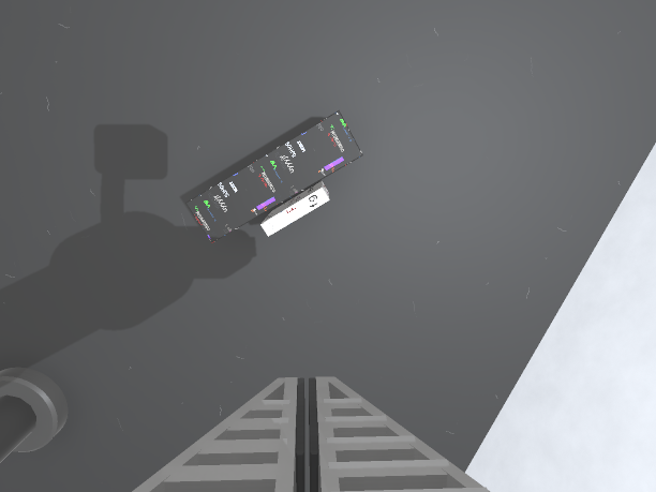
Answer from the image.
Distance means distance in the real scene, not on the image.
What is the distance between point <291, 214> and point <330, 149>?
Approx. 5.7 centimeters.
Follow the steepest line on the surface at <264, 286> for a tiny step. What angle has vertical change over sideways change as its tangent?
Approx. 0°.
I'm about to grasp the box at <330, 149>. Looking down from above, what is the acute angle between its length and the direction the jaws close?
Approx. 30°.
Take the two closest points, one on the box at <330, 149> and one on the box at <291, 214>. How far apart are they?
Approx. 0.5 centimeters.
